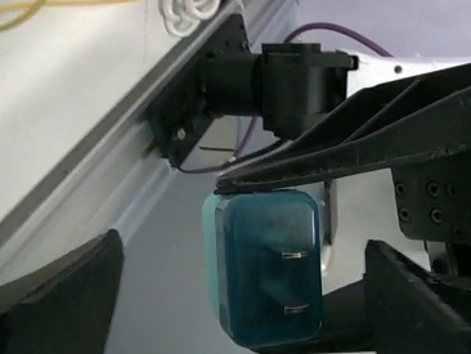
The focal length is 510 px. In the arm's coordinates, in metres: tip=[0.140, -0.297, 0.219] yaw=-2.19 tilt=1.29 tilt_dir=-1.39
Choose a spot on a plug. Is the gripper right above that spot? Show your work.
Plug: pixel (261, 263)
Spot straight below the gripper: (242, 247)
Error right in the picture ≈ -0.014 m (measured parallel to the ground, though from here the point appears right of the landing spot)
Error up in the picture ≈ 0.000 m
Picture right, in the arm's axes = (cos(yaw), sin(yaw)) = (cos(-2.19), sin(-2.19)) = (-0.580, -0.814)
Picture up, in the arm's axes = (-sin(yaw), cos(yaw)) = (0.814, -0.580)
Move = error right * picture right + error up * picture up = -0.014 * (-0.580, -0.814) + 0.000 * (0.814, -0.580) = (0.008, 0.011) m
New position = tip + move = (0.140, -0.297) + (0.008, 0.011) = (0.148, -0.286) m
Length of the move = sqrt(0.008^2 + 0.011^2) = 0.014 m
Lined up (within 0.02 m)? 0.014 < 0.02, so yes
